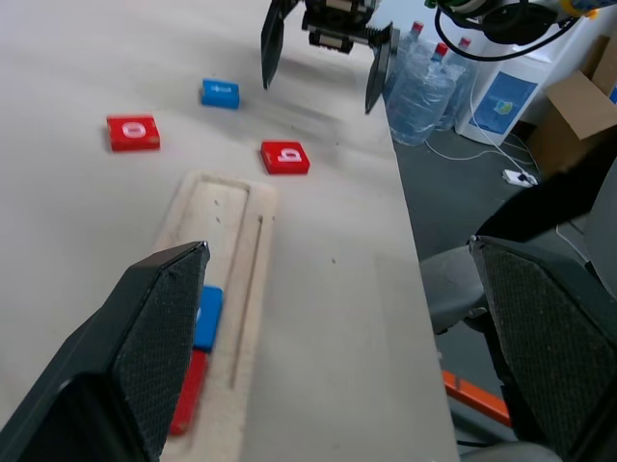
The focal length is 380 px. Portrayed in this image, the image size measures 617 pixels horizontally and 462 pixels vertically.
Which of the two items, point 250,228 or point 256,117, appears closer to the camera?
point 250,228

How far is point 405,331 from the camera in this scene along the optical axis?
208mm

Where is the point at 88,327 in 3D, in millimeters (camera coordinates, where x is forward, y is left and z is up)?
(62, 37, -16)

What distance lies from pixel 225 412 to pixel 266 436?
20mm

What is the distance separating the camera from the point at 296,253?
8.88 inches

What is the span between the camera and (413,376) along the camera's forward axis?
18.9 centimetres

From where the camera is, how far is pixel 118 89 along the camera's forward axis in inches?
11.65

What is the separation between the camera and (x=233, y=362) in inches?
6.45

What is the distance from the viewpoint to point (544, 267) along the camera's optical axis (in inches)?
2.95

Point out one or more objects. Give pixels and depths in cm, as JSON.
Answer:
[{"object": "blue block", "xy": [219, 92], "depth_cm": 31.6}]

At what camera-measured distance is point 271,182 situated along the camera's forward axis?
267 mm

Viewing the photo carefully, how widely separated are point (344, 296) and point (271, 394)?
69 mm

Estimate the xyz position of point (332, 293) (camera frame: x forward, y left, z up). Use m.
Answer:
(0.212, -0.012, -0.035)

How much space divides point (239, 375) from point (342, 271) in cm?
9.0

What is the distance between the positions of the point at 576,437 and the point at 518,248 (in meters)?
0.039

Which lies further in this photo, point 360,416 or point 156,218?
point 156,218

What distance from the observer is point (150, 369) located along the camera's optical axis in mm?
66

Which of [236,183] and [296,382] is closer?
[296,382]
